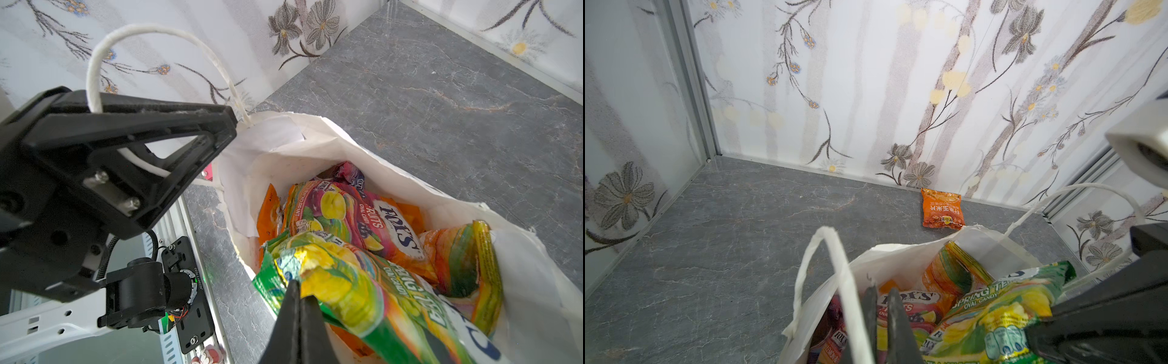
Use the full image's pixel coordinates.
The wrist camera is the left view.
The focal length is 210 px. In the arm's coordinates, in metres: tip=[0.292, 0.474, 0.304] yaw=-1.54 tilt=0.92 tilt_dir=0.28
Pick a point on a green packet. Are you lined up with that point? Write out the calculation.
Green packet: pixel (363, 299)
Going straight down, the gripper lands at: (297, 291)
Offset right in the picture ≈ 0.029 m
Offset up in the picture ≈ -0.002 m
Picture right, in the arm's axes = (cos(yaw), sin(yaw)) = (cos(-1.54), sin(-1.54)) = (0.031, -1.000)
Picture up, in the arm's axes = (-sin(yaw), cos(yaw)) = (1.000, 0.031)
Move = offset right × picture right + offset up × picture up = 0.029 × (0.031, -1.000) + (-0.002) × (1.000, 0.031) = (-0.001, -0.029) m
Target = tip + move = (0.292, 0.474) + (-0.001, -0.029) = (0.291, 0.445) m
Length of the move = √((-0.001)² + (-0.029)²) = 0.029 m
Lined up (within 0.02 m)? 0.029 ≥ 0.02, so no
